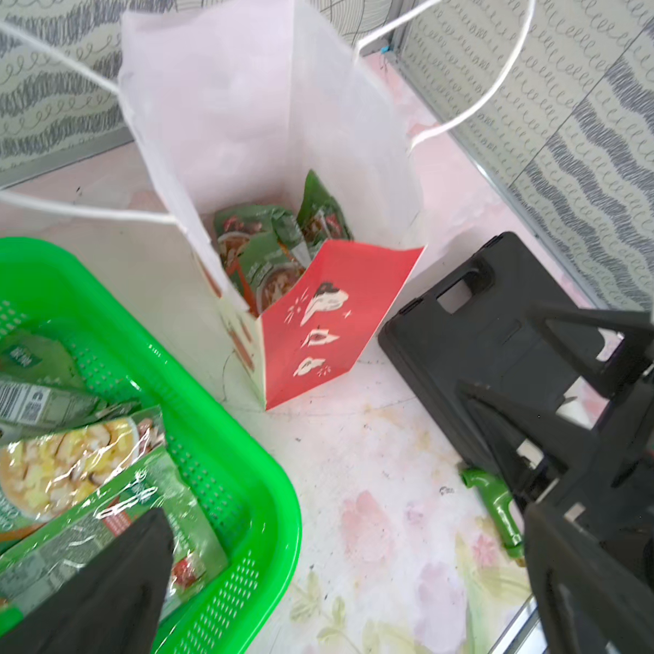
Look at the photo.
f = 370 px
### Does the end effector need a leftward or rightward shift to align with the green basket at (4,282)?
Left.

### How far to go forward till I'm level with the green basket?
10.0 inches.

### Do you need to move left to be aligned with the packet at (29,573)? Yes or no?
Yes.

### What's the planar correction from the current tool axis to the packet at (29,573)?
10.0 inches left and 8.5 inches down.

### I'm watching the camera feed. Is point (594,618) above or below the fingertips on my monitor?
Below.

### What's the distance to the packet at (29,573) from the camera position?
11.5 inches.

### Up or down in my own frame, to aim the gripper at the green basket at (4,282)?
Down.

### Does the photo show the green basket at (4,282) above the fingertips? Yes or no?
Yes.

